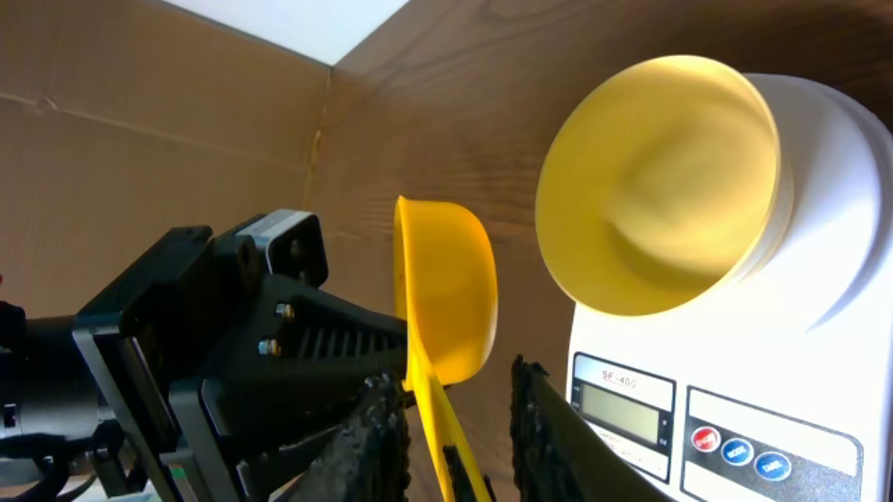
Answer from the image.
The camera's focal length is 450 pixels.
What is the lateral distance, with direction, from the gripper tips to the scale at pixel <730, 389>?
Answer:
right by 5.4 in
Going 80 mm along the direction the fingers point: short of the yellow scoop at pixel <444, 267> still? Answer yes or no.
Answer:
no
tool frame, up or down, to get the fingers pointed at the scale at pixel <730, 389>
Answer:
down
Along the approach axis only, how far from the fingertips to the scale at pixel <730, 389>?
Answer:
3.8 in
